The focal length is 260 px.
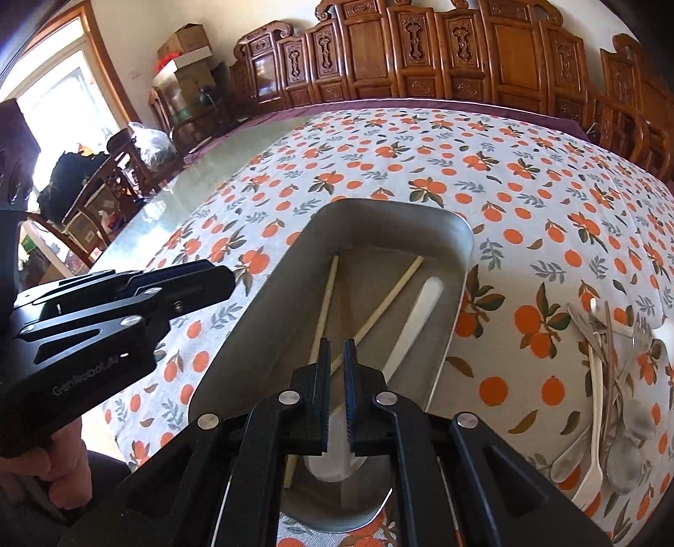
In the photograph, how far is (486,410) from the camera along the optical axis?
132 mm

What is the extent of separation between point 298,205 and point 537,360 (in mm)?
307

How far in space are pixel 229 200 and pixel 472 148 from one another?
0.407 m

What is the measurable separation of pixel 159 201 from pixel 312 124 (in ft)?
1.480

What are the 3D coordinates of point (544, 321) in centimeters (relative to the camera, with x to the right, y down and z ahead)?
(16.2, 2.9, 15.2)

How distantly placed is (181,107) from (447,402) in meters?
2.055

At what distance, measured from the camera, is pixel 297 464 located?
0.140m

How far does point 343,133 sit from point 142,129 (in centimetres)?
182.2

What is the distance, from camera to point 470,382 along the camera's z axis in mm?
147

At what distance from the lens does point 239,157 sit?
0.542 meters

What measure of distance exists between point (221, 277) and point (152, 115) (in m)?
2.212

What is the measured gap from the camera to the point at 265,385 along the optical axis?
0.182m

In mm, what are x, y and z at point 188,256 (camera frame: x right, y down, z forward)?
(-211, -40, 327)

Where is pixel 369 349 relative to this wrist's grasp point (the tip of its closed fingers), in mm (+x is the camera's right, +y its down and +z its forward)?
(23, 10, 51)

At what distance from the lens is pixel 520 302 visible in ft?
0.551

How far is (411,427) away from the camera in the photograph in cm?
6.3

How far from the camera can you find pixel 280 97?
4.227 feet

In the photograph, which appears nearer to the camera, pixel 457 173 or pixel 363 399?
pixel 363 399

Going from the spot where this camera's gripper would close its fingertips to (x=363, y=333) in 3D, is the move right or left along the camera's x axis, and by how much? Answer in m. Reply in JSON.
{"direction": "right", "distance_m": 0.019}

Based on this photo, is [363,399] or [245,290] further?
[245,290]

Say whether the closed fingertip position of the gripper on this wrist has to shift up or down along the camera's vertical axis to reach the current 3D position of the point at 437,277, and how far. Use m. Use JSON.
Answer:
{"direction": "up", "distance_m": 0.042}

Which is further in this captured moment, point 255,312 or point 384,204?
point 384,204

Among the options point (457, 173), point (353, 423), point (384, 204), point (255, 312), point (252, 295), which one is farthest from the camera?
point (457, 173)

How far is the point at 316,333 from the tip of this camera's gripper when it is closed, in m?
0.067

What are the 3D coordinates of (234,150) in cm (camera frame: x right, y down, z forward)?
(-27.7, -36.8, 60.4)

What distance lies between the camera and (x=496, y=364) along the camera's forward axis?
0.485ft

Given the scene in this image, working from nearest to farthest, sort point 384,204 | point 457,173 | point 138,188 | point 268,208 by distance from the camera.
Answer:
point 384,204 → point 457,173 → point 268,208 → point 138,188
